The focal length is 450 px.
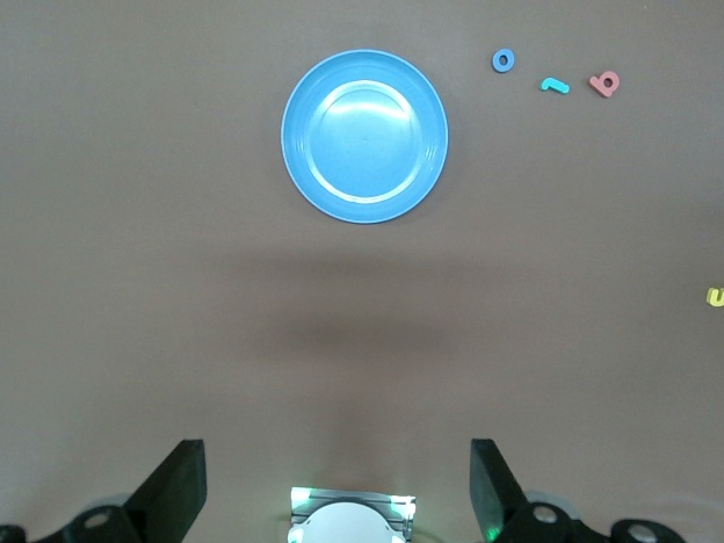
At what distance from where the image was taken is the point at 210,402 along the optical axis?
66.1 centimetres

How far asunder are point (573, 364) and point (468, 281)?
0.200m

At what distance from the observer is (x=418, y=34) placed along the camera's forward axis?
0.525m

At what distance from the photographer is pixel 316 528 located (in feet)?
2.200

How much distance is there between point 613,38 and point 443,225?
289mm

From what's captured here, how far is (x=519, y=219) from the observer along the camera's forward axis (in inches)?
22.77

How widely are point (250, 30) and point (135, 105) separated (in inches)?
6.62

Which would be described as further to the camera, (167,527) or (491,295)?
(491,295)

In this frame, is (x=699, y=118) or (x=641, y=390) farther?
(x=641, y=390)

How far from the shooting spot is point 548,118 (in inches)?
21.46

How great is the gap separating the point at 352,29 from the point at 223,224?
0.286 metres

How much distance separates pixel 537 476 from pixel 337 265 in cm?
45.2

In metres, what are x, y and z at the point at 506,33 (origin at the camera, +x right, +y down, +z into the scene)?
(0.168, -0.277, 0.521)

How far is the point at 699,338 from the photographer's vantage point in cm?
61.4

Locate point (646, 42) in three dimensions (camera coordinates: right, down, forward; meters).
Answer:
(0.332, -0.267, 0.519)

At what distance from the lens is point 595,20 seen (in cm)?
51.5

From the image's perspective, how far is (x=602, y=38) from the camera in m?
0.520

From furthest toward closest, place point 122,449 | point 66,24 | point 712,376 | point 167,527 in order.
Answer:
1. point 122,449
2. point 712,376
3. point 66,24
4. point 167,527

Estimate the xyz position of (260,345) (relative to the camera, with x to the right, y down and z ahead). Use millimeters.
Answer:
(-143, 104, 634)

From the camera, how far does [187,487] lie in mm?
135

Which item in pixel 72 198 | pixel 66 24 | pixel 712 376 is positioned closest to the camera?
pixel 66 24

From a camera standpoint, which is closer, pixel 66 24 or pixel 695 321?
pixel 66 24

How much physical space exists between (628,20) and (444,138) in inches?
9.74
